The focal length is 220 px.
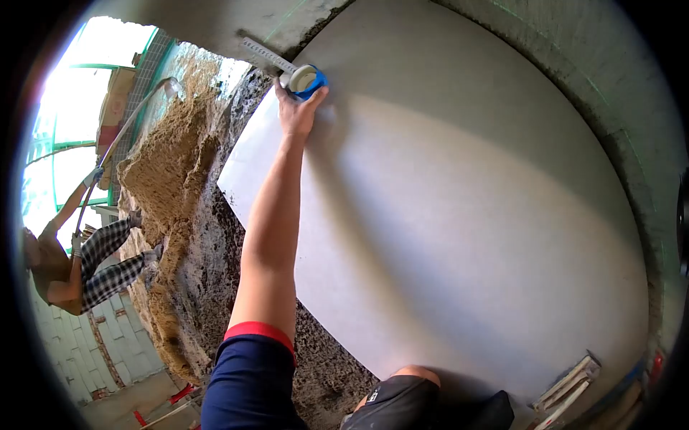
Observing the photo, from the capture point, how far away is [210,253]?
79.2cm

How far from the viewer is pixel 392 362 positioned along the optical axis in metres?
0.428

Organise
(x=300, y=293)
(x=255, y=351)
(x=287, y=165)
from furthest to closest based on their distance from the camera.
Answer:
(x=300, y=293)
(x=287, y=165)
(x=255, y=351)

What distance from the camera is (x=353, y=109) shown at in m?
0.383

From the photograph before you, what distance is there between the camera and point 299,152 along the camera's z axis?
0.385 m

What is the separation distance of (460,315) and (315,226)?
340 mm

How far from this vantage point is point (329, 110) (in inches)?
16.03

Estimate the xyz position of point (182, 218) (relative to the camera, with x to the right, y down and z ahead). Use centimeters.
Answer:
(-86.8, -2.1, 82.2)

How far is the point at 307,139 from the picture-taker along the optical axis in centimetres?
43.7

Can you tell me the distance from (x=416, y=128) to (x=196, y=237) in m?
1.016

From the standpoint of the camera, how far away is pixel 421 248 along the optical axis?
370mm

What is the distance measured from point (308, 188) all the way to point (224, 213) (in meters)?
0.308

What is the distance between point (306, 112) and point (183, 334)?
1.852m

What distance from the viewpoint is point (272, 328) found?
0.213m

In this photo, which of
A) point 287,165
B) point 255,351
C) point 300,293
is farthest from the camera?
point 300,293

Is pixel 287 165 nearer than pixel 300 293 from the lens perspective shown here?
Yes

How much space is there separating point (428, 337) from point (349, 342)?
186 millimetres

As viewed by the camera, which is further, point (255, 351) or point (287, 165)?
point (287, 165)

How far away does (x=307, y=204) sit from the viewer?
45.1 centimetres

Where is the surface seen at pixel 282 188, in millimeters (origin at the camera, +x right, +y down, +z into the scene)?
(-122, -54, 331)

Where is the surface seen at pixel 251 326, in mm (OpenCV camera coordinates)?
(-120, 115, 205)

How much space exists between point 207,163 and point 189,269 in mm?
597
